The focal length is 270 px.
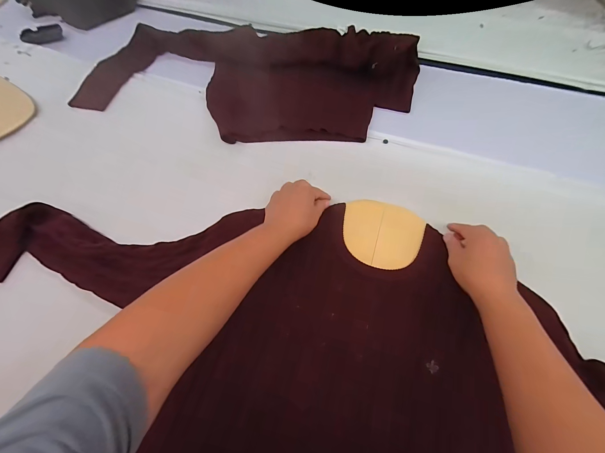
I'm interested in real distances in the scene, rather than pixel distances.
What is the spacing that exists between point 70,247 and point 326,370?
1.642 feet

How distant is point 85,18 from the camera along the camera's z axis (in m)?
0.964

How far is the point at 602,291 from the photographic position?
49.8 cm

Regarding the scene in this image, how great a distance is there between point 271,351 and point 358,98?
55.3cm

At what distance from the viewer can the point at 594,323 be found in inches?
19.67

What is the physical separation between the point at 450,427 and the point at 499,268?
21.9 centimetres

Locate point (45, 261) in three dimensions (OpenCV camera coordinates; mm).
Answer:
(-478, 65, 496)

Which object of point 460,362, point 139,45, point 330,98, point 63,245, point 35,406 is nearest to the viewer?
point 35,406

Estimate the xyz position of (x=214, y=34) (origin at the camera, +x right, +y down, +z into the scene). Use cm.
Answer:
(-23.8, -51.7, 71.7)

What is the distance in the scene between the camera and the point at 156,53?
73.2 centimetres

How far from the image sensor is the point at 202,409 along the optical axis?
367 mm

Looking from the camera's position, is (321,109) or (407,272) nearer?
(407,272)

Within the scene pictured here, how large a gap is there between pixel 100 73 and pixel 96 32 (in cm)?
24.2

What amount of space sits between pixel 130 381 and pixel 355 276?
12.92 inches

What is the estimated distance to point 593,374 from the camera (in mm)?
359

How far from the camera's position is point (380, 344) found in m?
0.402

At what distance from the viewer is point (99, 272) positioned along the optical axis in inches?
19.06

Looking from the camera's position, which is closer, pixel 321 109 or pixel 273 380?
pixel 273 380

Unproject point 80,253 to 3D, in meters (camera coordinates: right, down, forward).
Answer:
(-0.400, 0.048, 0.481)

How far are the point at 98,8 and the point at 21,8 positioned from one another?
234 millimetres

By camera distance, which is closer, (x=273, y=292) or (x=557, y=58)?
(x=273, y=292)

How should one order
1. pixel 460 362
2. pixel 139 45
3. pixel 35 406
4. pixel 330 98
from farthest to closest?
pixel 139 45
pixel 330 98
pixel 460 362
pixel 35 406

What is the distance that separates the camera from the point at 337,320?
0.417 meters
